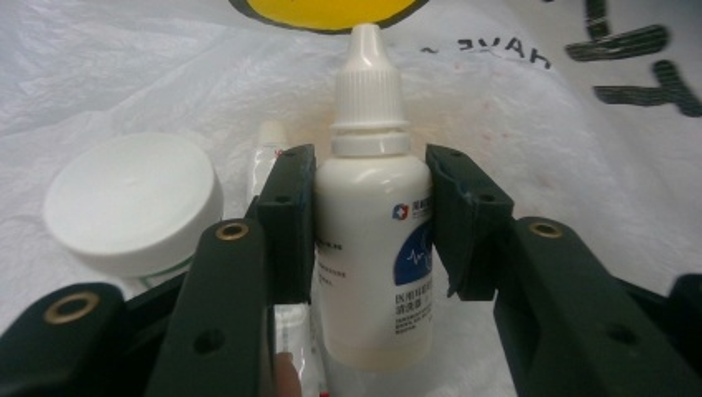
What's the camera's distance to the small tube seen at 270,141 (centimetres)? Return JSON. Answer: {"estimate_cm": 15.5}
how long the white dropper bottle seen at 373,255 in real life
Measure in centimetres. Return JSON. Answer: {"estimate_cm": 9.9}
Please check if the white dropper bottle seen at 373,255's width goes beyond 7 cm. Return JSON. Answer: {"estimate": false}
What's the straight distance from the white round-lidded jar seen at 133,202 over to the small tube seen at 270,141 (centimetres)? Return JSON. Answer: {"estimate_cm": 7.4}
